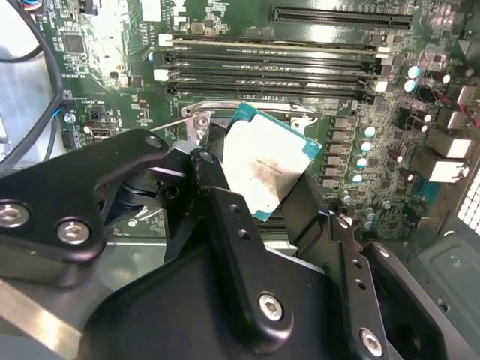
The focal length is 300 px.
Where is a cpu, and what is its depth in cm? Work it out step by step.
Location: (266, 169)
Edges: (224, 143), (294, 184)
Size in pixels = √((294 - 224)² + (184 - 143)²) = 81 px
Actual size ≈ 4.1 cm
Depth = focal length · actual size / size in pixels = 300 · 4.1 / 81 = 15.2 cm
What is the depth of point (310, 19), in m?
0.195
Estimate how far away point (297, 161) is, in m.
0.144
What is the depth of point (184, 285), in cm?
6.6
